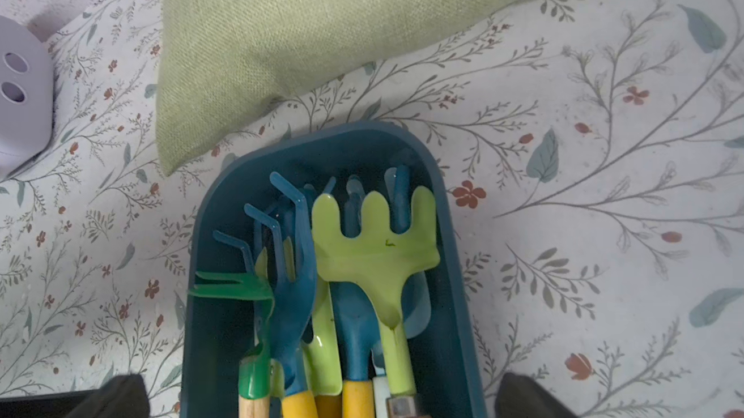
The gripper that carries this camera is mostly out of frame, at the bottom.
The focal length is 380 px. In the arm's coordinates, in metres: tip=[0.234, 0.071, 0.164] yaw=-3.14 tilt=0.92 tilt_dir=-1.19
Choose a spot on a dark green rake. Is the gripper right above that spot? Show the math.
Dark green rake: pixel (232, 288)
Where the gripper would land: (433, 369)
Gap right in the picture ≈ -0.110 m
Gap up in the picture ≈ 0.041 m
Picture right, in the arm's axes = (cos(yaw), sin(yaw)) = (cos(-3.14), sin(-3.14)) = (-1.000, -0.002)
Picture up, in the arm's axes = (-sin(yaw), cos(yaw)) = (0.002, -1.000)
Move = gap right × picture right + gap up × picture up = -0.110 × (-1.000, -0.002) + 0.041 × (0.002, -1.000) = (0.110, -0.041) m
Target = tip + move = (0.234, 0.071) + (0.110, -0.041) = (0.344, 0.030) m
Length of the move = √(0.110² + (-0.041)²) = 0.117 m
Lined up (within 0.02 m)? 0.117 ≥ 0.02, so no
